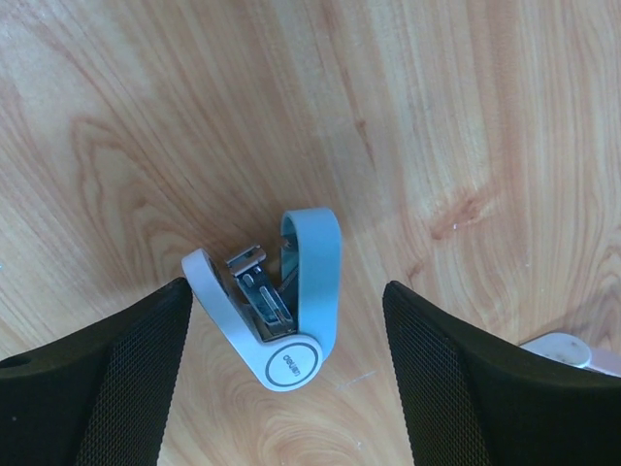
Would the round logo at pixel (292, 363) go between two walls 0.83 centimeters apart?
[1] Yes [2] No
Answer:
2
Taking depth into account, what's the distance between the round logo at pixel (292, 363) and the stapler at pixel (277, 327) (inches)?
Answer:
0.7 inches
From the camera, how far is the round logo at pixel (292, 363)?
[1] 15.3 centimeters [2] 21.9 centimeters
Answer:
1
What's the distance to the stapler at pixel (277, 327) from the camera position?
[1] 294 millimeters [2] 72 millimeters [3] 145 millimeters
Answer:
3
